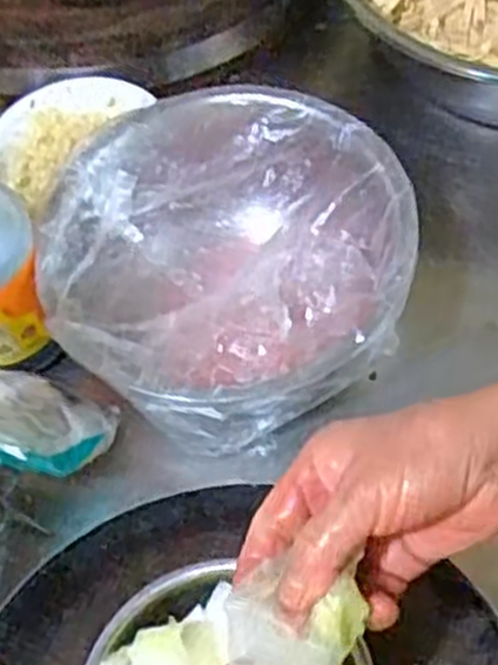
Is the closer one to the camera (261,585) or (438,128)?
(261,585)

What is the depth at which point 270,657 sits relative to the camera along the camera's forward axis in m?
0.38

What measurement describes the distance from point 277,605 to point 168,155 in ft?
1.18

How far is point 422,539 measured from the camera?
39.8 cm

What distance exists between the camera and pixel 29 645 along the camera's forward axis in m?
0.53

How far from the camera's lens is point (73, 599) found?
0.54 meters

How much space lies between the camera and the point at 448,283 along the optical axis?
2.163 ft

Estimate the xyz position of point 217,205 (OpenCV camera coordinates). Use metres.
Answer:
(-0.021, -0.086, 0.640)

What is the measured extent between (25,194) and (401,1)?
1.072 feet

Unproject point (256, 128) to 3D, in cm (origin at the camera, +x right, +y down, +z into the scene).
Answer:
(0.6, -13.9, 64.3)

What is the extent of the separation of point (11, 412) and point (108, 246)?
12.8 cm

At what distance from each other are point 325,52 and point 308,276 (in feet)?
0.84

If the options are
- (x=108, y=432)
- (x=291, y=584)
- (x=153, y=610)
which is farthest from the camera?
(x=108, y=432)

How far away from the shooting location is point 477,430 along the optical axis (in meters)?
0.37

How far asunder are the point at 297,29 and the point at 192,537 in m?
0.42

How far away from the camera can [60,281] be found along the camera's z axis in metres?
0.59

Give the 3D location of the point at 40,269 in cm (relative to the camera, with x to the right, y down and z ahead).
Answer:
(-12.9, -3.9, 58.9)

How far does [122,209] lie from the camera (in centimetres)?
63.5

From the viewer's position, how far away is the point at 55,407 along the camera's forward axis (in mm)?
586

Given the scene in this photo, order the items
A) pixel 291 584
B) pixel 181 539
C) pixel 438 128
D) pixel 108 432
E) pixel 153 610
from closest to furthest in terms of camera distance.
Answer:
pixel 291 584 → pixel 153 610 → pixel 181 539 → pixel 108 432 → pixel 438 128

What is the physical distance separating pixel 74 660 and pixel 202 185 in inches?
12.45

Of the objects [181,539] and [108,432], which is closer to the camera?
[181,539]

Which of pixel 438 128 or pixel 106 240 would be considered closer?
pixel 106 240
